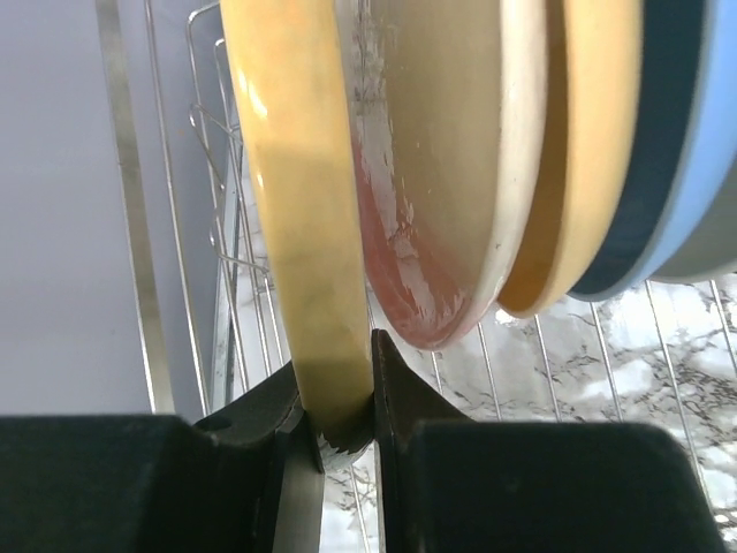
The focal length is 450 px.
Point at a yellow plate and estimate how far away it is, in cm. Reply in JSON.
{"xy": [594, 35], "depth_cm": 8.7}
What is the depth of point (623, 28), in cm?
8.8
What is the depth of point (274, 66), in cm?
6.3
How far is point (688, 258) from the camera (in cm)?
15.4
